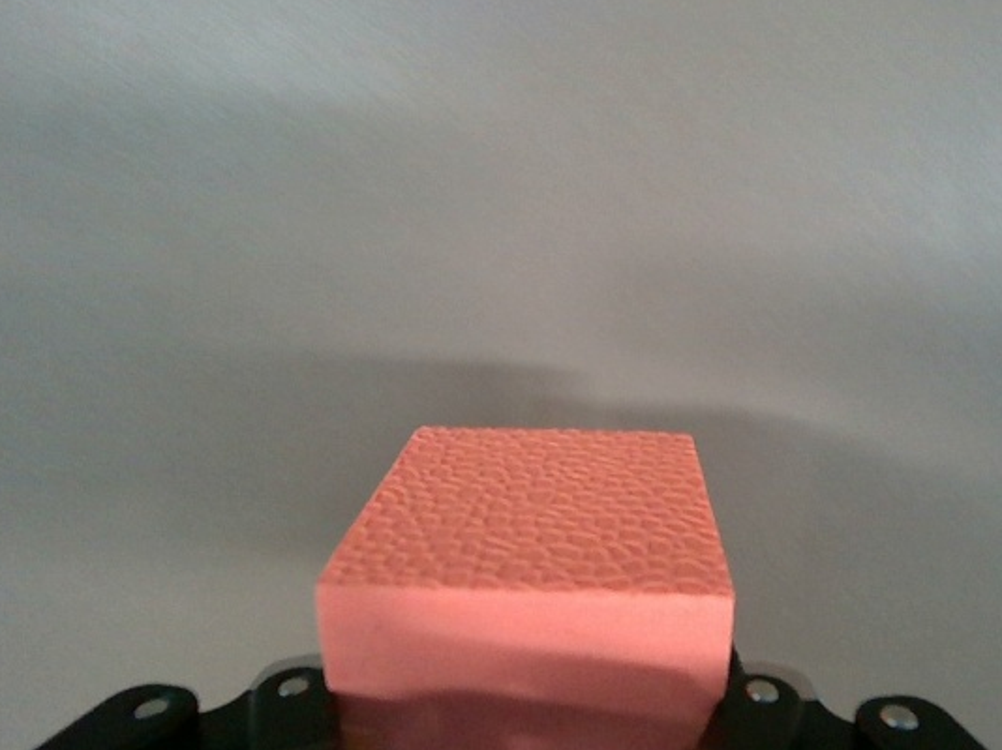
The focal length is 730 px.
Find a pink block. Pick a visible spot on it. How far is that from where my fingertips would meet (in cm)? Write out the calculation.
Where the fingertips would meet: at (547, 642), depth ≈ 16.4 cm
Pink block: at (526, 593), depth ≈ 10.2 cm
Ahead = object depth − fingertip depth = 10.2 − 16.4 = -6.2 cm
Right of the fingertips ≈ 0.1 cm
Down from the fingertips ≈ -3.1 cm
Distance = √(ahead² + right² + down²) = √((-6.2)² + 0.1² + (-3.1)²) = 6.9 cm
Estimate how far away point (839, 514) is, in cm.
22.5
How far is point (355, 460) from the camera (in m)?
0.23
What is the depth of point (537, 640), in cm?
10.4
